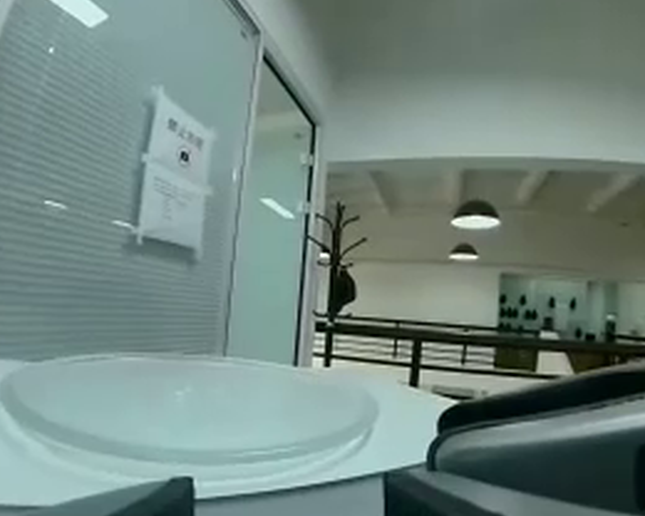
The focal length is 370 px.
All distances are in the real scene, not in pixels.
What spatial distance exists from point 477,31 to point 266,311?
7.645 feet

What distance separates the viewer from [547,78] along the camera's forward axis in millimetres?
2155

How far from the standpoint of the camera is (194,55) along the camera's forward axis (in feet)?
3.98

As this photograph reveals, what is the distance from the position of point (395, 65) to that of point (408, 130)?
50.9 cm

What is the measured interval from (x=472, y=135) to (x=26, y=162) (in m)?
2.29

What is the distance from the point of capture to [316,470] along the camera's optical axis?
0.16 metres

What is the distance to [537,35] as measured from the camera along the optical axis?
2.21 metres

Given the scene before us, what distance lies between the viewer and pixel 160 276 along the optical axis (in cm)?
108.3

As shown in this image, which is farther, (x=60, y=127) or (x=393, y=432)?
(x=60, y=127)

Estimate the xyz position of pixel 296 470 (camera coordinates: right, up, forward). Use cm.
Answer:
(-1.1, -9.8, 15.7)

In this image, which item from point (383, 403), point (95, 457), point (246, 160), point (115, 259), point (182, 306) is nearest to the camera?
point (95, 457)

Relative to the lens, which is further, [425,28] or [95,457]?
[425,28]

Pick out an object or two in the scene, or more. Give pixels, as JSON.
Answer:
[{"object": "plate", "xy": [184, 408]}]

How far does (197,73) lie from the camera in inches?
48.53

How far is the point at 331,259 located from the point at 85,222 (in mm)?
1613

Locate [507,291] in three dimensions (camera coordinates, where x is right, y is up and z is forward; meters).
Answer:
(2.244, -0.376, 4.344)

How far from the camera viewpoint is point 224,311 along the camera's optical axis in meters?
1.42

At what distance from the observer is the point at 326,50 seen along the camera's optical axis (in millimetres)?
2486
